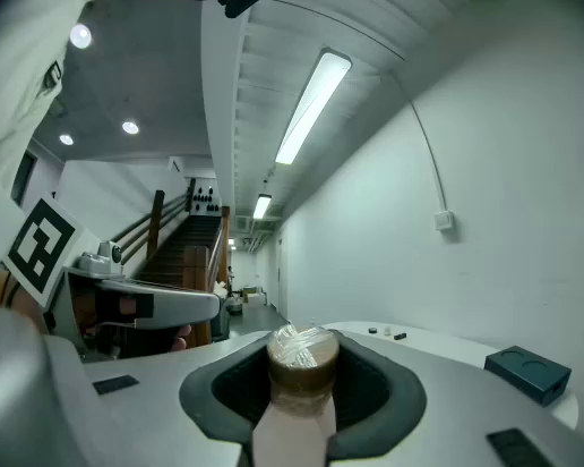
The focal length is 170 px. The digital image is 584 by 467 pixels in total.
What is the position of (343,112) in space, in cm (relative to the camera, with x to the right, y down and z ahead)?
(51.2, -126.8, 156.6)

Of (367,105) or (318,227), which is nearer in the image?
(367,105)

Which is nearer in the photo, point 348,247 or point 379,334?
point 379,334

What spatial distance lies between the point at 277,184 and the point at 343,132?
161.5 centimetres

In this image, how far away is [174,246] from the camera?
3.355m

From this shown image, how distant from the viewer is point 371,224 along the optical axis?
1292mm

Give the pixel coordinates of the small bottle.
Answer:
(290, 441)

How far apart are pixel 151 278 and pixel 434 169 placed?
12.709 ft

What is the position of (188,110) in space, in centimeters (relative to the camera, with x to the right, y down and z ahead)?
(-159.9, -190.4, 216.8)

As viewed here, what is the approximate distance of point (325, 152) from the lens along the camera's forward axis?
219.4 centimetres

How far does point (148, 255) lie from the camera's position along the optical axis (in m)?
2.820

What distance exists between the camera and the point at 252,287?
4.980 meters

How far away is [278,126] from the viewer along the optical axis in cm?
180.0

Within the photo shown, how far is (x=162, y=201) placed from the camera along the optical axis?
3.230 metres

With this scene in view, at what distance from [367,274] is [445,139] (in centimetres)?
108.8

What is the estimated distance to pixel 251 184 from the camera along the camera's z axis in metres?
3.115

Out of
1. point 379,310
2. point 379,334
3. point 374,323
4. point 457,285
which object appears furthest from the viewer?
point 379,310

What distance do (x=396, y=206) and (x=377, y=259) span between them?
1.356 feet
